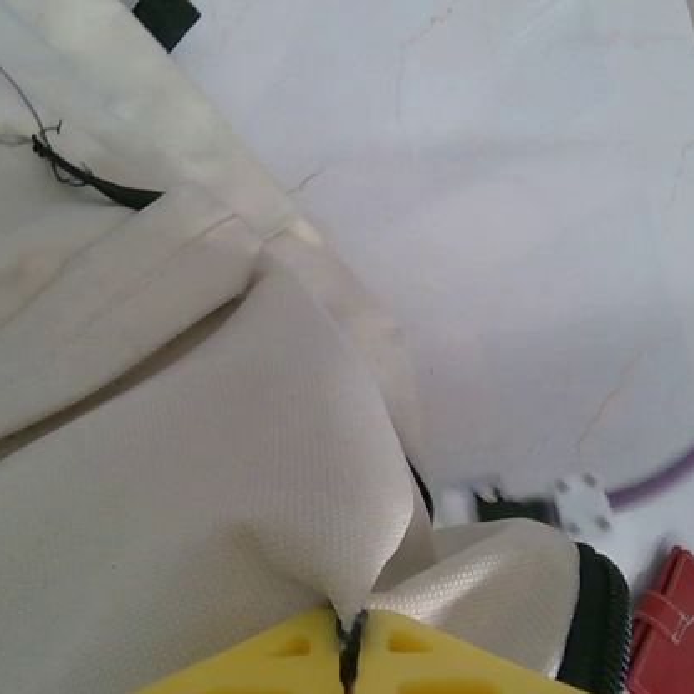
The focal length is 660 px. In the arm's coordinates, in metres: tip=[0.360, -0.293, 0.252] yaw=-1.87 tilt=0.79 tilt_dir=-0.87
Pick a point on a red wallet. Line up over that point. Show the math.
Red wallet: pixel (683, 617)
Spot straight below the gripper: (103, 570)
Gap right in the image ≈ 0.371 m
Gap up in the image ≈ -0.045 m
Image right, in the arm's axes = (cos(yaw), sin(yaw)) = (cos(-1.87), sin(-1.87)) = (-0.295, -0.956)
Image up, in the arm's axes = (-sin(yaw), cos(yaw)) = (0.956, -0.295)
Move = gap right × image right + gap up × image up = 0.371 × (-0.295, -0.956) + (-0.045) × (0.956, -0.295) = (-0.152, -0.341) m
Goal = tip + move = (0.360, -0.293) + (-0.152, -0.341) = (0.208, -0.634) m
Length of the move = √((-0.152)² + (-0.341)²) = 0.373 m
Lined up to begin with (within 0.02 m)? 0.373 ≥ 0.02, so no
